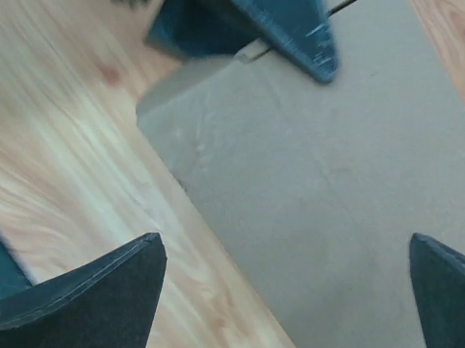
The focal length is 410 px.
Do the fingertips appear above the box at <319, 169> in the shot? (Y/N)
N.
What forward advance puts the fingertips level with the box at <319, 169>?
Approx. 3.8 centimetres.
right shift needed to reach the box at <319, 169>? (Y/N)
Y
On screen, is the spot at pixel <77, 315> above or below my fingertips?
Below.
